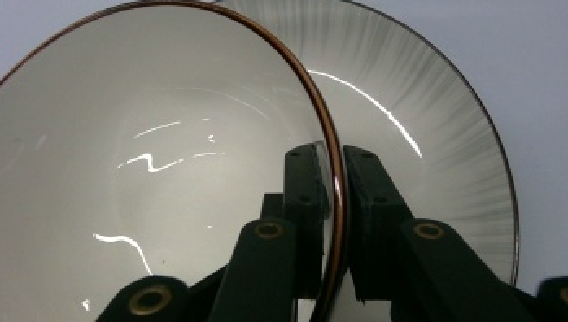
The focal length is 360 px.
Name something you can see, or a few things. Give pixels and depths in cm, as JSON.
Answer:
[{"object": "plate", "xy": [443, 135], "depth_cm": 12.9}]

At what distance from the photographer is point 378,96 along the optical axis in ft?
0.474

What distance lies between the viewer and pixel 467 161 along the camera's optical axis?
0.123 m

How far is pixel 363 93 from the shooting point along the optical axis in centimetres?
14.6

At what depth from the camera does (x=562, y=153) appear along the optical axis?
0.424 feet

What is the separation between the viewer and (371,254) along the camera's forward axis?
72 millimetres

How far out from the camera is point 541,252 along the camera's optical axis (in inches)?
4.74

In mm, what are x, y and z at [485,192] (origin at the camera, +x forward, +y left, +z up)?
(117, -69, -11)

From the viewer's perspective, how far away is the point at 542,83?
140mm

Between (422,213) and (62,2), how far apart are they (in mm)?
250

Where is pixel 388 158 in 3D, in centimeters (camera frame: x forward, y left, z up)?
(13.9, -4.2, 0.1)

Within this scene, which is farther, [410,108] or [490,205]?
[410,108]

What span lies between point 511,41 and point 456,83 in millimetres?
52

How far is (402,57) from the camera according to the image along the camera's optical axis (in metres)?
0.134

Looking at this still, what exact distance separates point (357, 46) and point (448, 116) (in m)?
0.046

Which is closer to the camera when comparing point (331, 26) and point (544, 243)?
point (544, 243)
